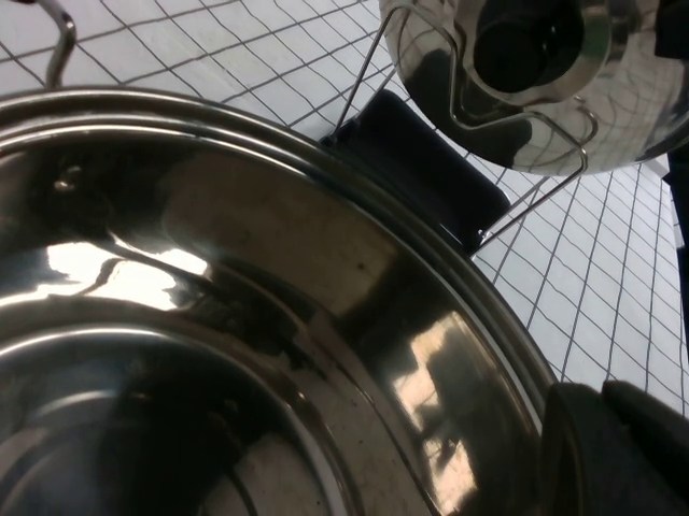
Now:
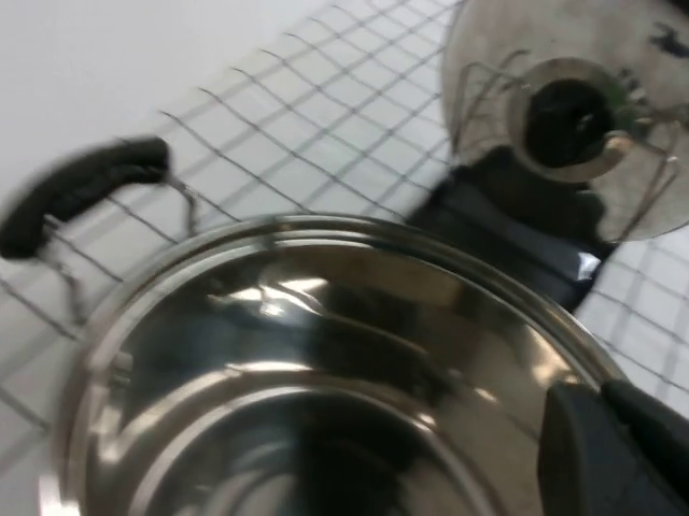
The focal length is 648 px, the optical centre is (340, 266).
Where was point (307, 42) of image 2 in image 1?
out of view
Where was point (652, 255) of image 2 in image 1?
[499, 248]
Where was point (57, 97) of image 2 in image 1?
out of view
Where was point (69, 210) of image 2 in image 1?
out of view
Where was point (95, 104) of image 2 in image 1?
out of view
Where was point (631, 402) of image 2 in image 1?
on the gripper
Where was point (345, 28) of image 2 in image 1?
out of view
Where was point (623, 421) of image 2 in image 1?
on the gripper
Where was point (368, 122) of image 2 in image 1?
[243, 38]
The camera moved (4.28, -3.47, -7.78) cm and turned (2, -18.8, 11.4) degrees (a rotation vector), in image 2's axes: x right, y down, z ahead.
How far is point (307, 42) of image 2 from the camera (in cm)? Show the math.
Same point in image 1: out of view, so can't triangulate
Depth ≈ 79.0 cm
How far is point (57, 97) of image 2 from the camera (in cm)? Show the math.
Same point in image 1: out of view, so can't triangulate
Depth ≈ 50.8 cm
